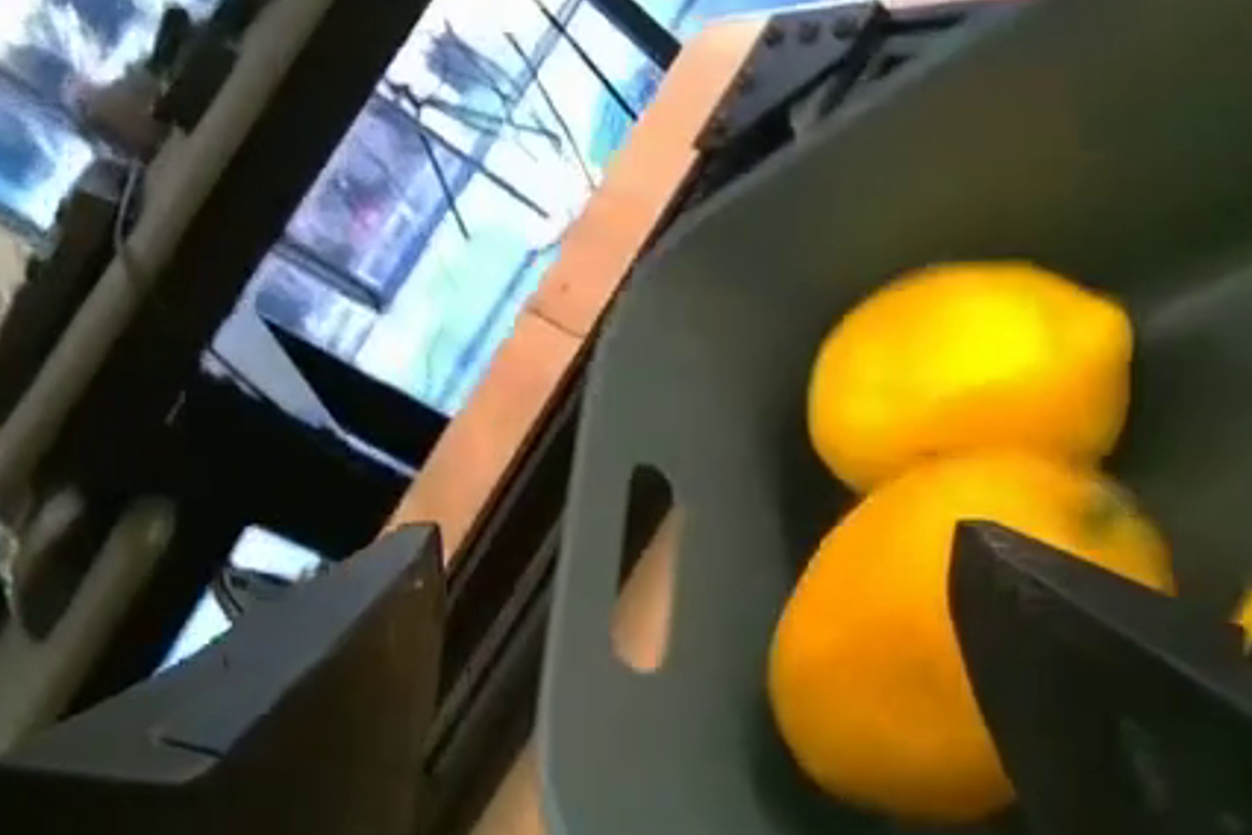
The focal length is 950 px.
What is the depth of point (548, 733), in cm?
17.1
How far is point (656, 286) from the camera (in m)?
0.228
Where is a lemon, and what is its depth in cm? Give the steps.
Position in the image: (977, 363)
Edges: (810, 389), (1130, 348)
Apparent size = √((1130 - 810)² + (389 - 348)²) = 323 px
Physical size ≈ 6.3 cm
Depth = focal length · physical size / apparent size = 950 · 6.3 / 323 = 18.5 cm
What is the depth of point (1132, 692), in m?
0.074
